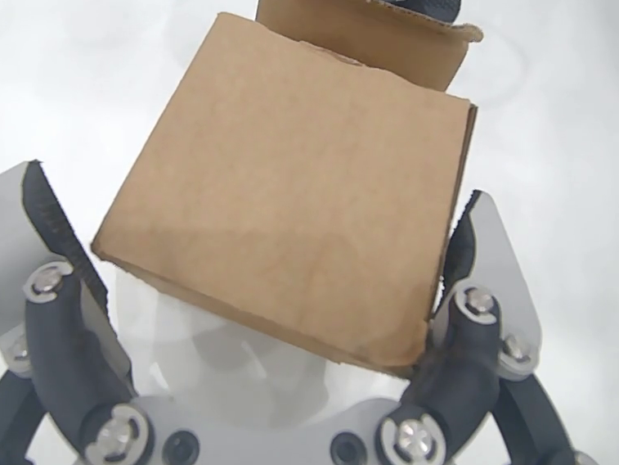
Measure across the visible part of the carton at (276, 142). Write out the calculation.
Real size ≈ 8.4 cm
Edges: (169, 100), (452, 213)
Size in pixels = √((452 - 169)² + (213 - 100)²) = 305 px
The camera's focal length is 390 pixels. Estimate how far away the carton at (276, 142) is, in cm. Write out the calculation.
Depth = focal length × real size / size in pixels = 390 × 8.4 / 305 = 10.7 cm
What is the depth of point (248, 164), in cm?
10.1
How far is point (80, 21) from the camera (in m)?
0.21
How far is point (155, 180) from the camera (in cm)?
9.6
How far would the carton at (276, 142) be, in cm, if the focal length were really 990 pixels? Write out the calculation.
Depth = focal length × real size / size in pixels = 990 × 8.4 / 305 = 27.3 cm
